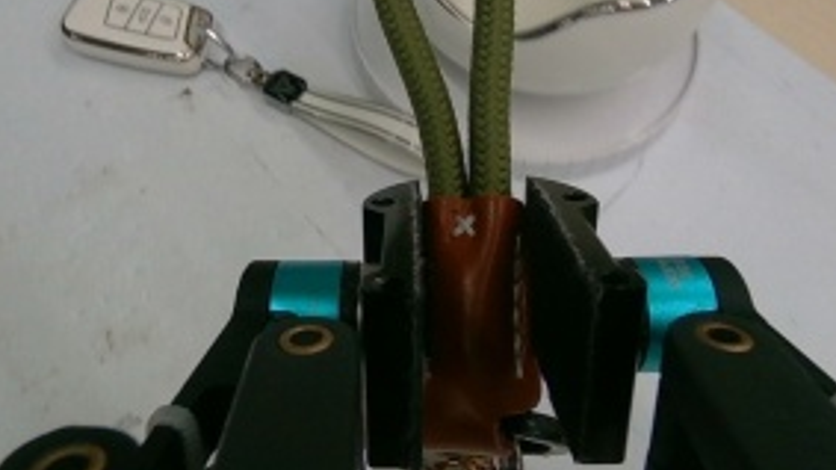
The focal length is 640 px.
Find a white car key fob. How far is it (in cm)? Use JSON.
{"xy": [131, 28], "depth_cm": 28.9}
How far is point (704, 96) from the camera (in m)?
0.307
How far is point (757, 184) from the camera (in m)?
0.286
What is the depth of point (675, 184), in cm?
28.4
